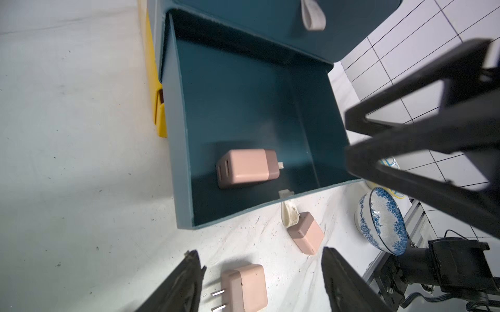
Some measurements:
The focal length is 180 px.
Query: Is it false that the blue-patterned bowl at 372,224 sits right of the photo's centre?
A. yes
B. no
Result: B.
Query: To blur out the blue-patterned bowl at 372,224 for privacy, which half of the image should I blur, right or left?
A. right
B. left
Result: A.
